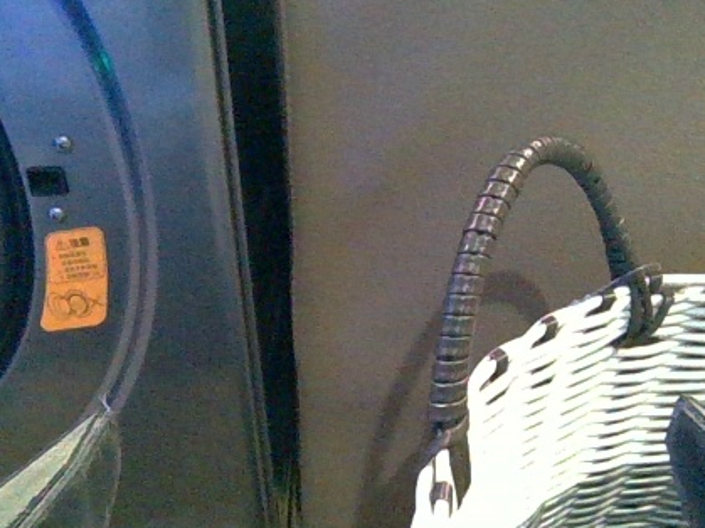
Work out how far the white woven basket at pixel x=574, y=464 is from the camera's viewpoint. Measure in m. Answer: Somewhere near 0.358m.
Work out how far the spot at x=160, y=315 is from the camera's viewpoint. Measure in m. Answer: Somewhere near 0.364m.
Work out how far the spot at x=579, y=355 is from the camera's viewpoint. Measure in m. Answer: Somewhere near 0.307m.
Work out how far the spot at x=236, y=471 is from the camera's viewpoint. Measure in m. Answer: Somewhere near 0.421m.
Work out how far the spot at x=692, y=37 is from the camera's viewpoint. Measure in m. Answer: Somewhere near 0.311m.
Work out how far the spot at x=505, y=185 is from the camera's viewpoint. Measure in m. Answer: Somewhere near 0.225m.
